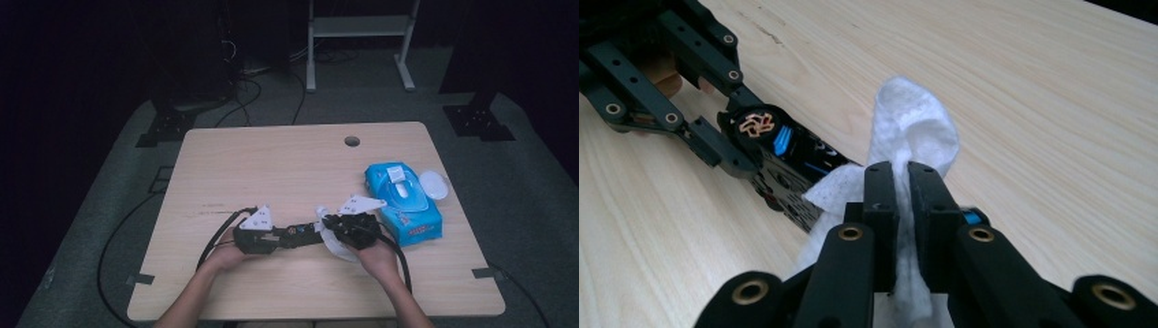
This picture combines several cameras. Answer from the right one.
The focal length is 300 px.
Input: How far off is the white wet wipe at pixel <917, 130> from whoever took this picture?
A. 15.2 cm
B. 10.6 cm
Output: A. 15.2 cm
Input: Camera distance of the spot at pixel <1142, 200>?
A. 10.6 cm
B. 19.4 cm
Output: B. 19.4 cm
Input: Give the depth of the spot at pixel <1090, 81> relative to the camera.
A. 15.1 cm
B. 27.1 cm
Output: B. 27.1 cm
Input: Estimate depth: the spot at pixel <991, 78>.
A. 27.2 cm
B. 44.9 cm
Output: A. 27.2 cm
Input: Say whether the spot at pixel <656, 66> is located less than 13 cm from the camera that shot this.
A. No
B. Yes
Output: A. No
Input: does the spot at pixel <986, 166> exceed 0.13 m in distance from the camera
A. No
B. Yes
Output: B. Yes
